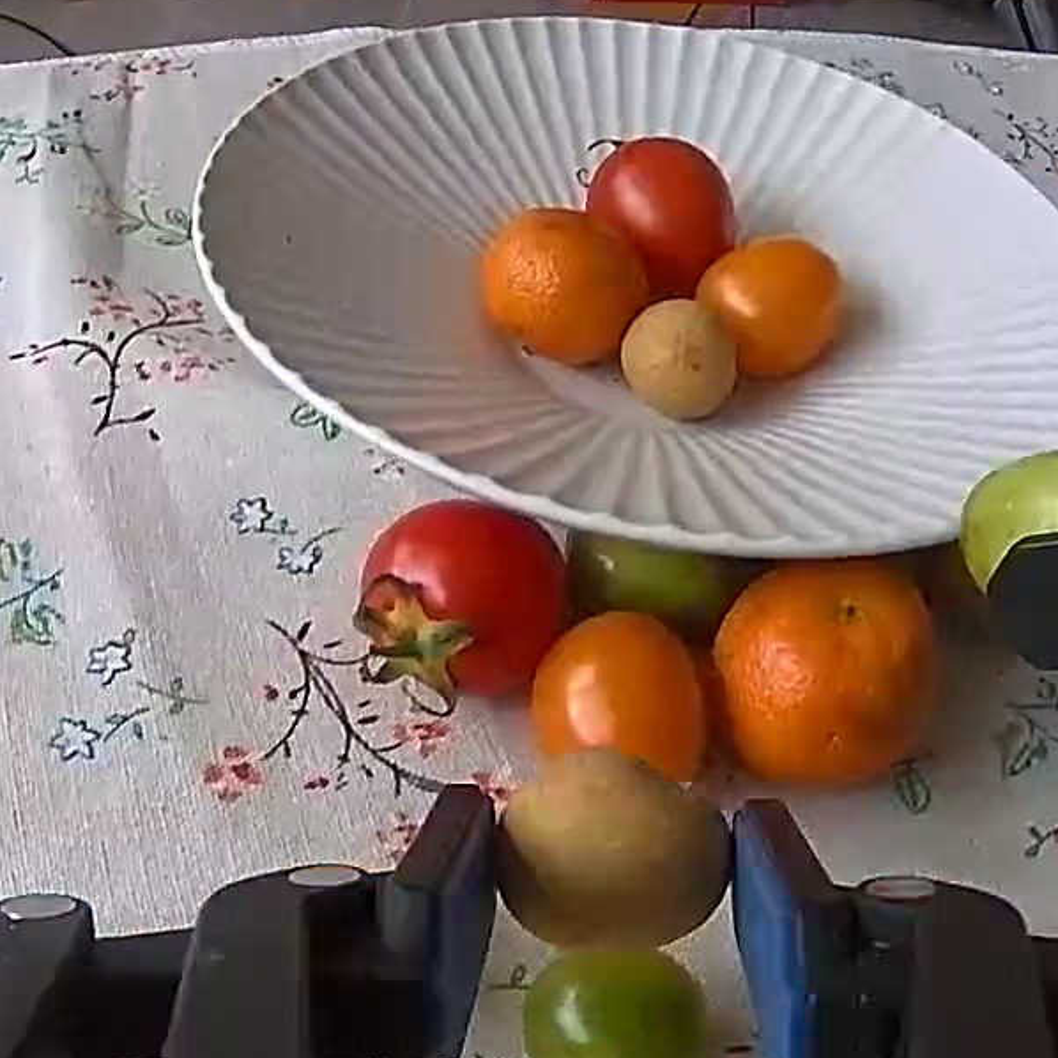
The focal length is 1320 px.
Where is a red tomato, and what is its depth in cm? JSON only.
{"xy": [659, 209], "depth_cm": 30.0}
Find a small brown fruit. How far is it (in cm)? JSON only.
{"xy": [678, 358], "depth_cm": 27.7}
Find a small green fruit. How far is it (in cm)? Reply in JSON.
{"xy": [611, 1025], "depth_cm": 17.9}
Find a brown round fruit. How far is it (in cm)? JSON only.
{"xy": [611, 844], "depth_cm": 14.2}
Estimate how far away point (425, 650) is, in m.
0.223
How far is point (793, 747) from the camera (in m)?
0.223
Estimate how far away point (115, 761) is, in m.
0.216
